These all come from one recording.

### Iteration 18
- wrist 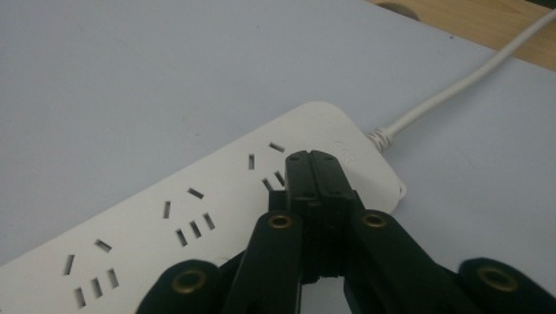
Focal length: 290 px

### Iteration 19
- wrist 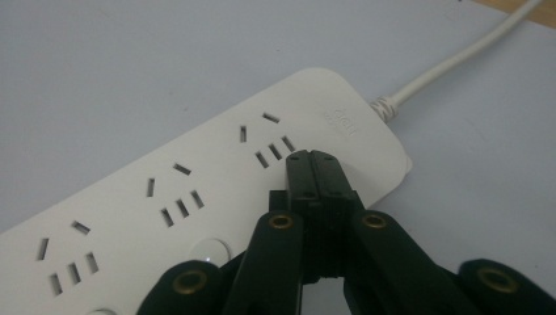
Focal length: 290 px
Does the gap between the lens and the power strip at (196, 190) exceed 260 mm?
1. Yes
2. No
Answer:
2. No
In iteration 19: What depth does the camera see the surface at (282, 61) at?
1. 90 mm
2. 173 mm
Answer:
2. 173 mm
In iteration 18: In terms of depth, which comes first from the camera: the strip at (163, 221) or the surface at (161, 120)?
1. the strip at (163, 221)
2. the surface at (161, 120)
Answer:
1. the strip at (163, 221)
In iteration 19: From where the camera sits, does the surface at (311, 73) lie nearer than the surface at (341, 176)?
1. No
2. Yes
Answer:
1. No
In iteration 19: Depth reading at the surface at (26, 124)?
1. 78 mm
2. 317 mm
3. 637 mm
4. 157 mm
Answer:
4. 157 mm
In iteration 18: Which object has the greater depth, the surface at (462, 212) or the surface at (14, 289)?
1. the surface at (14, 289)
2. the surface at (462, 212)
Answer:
2. the surface at (462, 212)
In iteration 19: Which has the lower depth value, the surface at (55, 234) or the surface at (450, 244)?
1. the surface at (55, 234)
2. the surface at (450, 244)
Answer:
1. the surface at (55, 234)
